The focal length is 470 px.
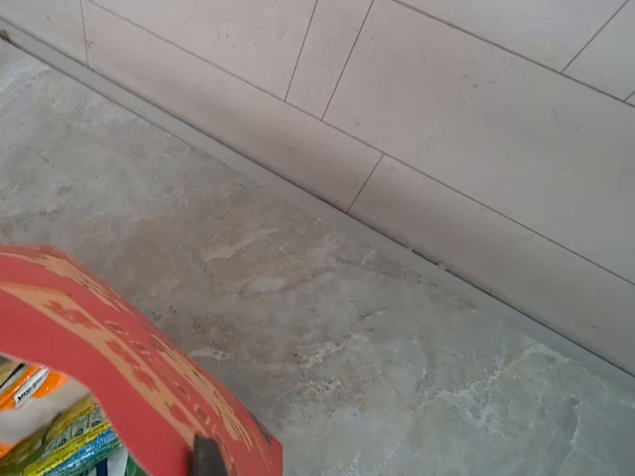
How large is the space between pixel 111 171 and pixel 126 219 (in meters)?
0.055

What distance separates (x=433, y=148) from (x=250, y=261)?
177 mm

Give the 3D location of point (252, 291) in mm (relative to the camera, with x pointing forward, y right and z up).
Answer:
(424, -62, -44)

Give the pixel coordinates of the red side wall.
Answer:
[124,351]

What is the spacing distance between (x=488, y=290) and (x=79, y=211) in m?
0.396

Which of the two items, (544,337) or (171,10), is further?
(544,337)

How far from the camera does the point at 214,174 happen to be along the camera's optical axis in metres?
0.460

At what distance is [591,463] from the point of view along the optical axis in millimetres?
454

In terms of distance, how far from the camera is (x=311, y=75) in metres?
0.399

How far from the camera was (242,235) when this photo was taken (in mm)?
442

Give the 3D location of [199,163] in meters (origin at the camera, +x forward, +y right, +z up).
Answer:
(0.461, -0.122, 0.070)

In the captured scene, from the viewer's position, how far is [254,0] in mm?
362

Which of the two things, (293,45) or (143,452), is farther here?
(293,45)

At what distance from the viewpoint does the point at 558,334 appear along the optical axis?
52.5cm

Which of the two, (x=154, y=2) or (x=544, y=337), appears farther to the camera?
(x=544, y=337)

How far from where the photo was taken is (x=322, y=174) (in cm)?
48.0

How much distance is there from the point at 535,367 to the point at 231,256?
0.892 ft

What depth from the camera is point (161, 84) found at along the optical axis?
0.467 meters
